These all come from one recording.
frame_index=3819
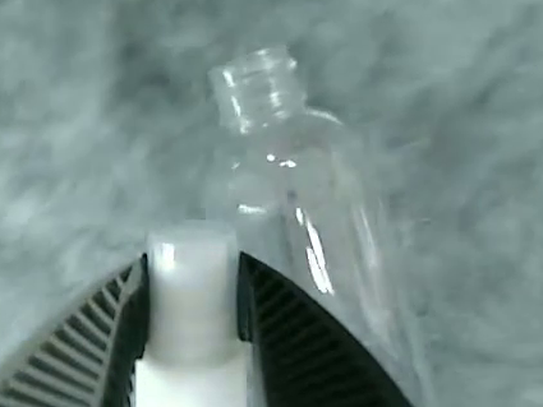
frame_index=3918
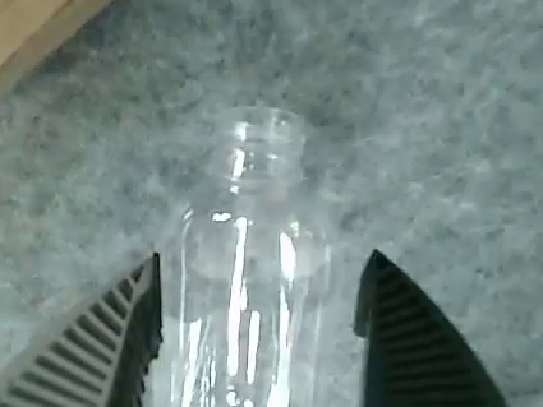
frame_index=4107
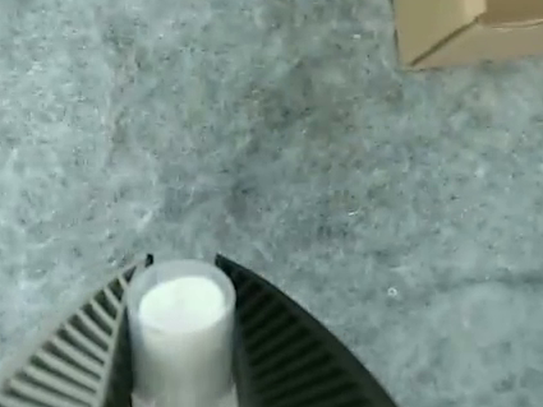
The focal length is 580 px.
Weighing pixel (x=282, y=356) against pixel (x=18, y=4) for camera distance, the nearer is pixel (x=282, y=356).
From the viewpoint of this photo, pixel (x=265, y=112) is 181 mm away.
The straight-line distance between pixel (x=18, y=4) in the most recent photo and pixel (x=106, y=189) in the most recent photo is 65 mm.
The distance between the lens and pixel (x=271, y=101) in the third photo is 181 mm.
